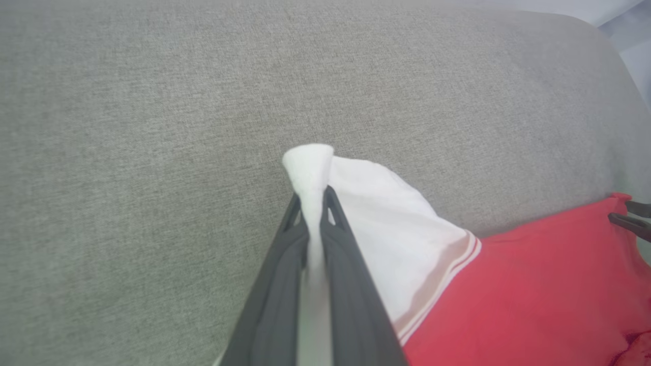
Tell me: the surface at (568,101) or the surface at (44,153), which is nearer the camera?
the surface at (44,153)
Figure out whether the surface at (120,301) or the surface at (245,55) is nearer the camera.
the surface at (120,301)
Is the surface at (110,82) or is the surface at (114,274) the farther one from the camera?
the surface at (110,82)
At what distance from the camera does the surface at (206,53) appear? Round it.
roughly 0.18m
